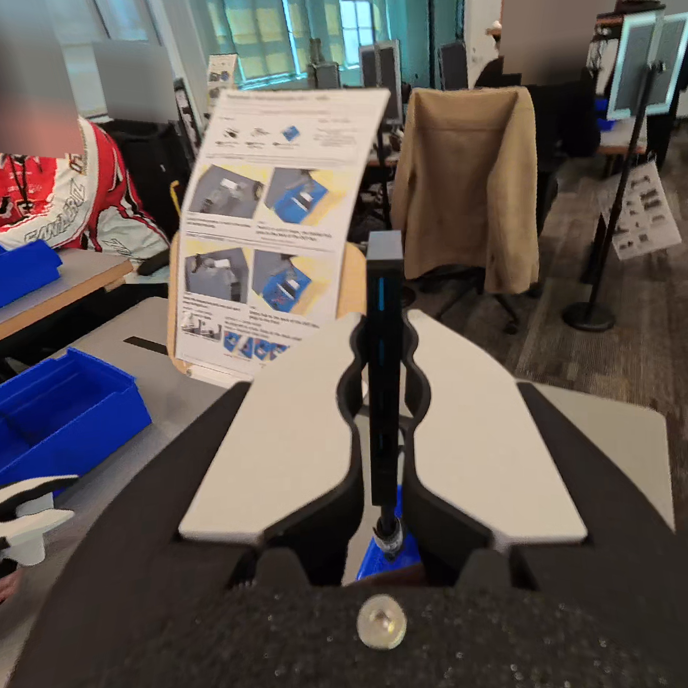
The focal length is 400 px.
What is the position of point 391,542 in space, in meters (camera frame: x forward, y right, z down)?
(0.231, 0.030, 0.116)

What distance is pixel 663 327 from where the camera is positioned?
1.784 meters

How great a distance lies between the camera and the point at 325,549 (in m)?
0.073

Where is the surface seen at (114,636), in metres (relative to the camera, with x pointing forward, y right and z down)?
(0.055, -0.029, 0.037)

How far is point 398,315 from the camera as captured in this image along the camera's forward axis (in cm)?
11.9

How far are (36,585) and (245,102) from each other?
0.716m

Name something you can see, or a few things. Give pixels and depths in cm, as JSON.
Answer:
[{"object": "slim black rectangular USB hub", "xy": [383, 364], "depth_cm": 12.7}, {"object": "chair", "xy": [467, 189], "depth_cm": 155.5}]

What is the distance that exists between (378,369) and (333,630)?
3.35 inches

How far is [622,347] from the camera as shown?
172.4 centimetres

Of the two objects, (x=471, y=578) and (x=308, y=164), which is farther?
(x=308, y=164)

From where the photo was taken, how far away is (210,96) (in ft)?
9.610

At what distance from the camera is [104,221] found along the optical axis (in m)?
1.438

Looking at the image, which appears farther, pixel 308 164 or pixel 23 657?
pixel 308 164

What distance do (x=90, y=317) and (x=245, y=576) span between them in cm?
134.1

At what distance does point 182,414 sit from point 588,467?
779mm

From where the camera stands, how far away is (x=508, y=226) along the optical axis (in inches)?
55.82

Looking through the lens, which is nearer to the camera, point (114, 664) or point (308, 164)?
point (114, 664)

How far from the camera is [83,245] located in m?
1.362
